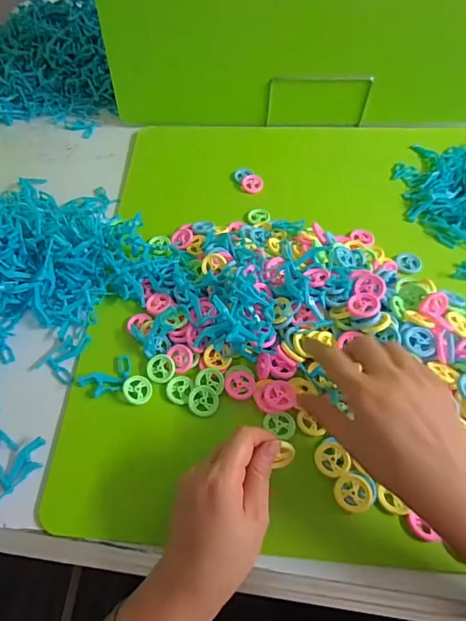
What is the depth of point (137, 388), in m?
0.432
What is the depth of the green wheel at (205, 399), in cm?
42.4
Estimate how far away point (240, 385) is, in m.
0.429
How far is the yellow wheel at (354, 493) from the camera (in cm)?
36.9
